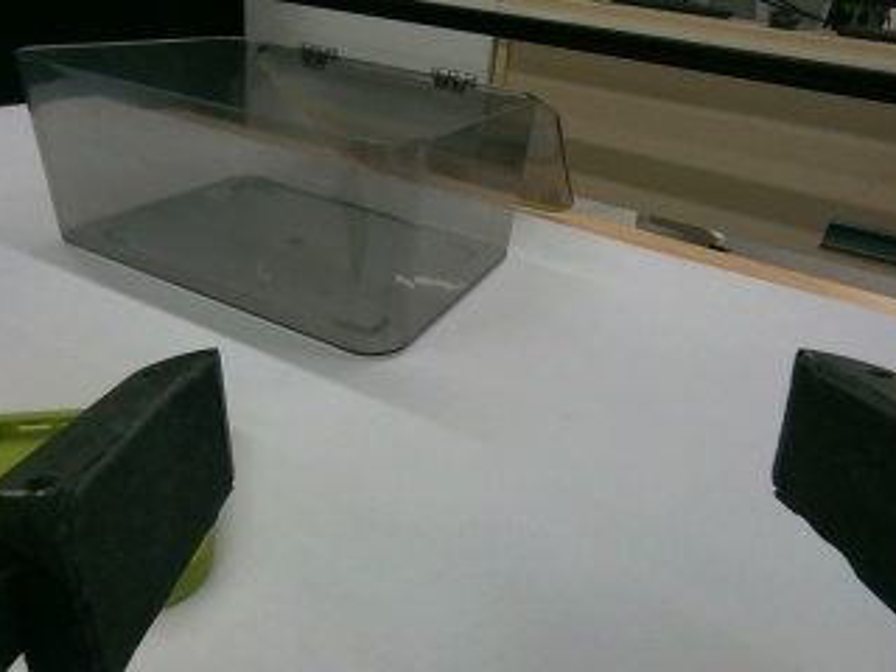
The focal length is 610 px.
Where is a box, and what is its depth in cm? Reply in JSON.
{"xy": [292, 177], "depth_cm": 24.8}
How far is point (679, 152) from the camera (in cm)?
133.3
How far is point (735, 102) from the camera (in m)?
1.24
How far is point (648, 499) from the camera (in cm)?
21.9
